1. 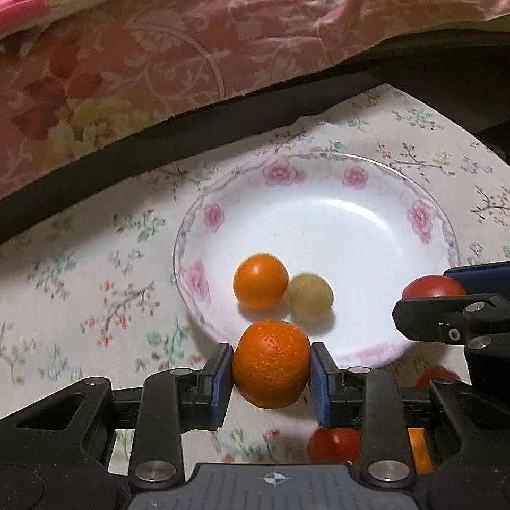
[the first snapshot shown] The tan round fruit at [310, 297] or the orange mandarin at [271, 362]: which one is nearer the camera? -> orange mandarin
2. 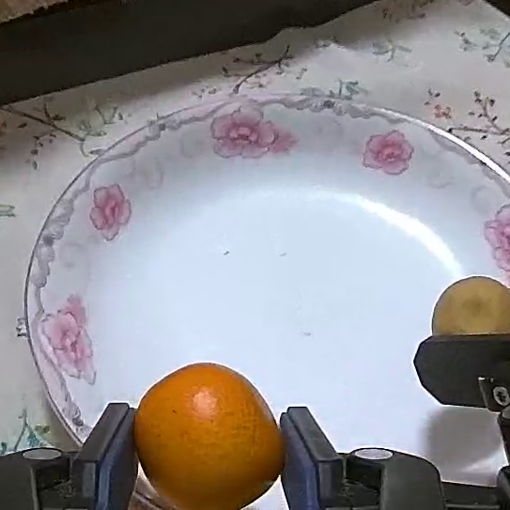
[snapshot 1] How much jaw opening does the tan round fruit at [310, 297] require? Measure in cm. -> 2.5
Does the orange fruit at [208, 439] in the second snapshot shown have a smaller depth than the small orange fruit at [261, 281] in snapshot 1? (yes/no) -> yes
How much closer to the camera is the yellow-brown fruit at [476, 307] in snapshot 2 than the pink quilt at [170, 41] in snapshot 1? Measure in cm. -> 10.8
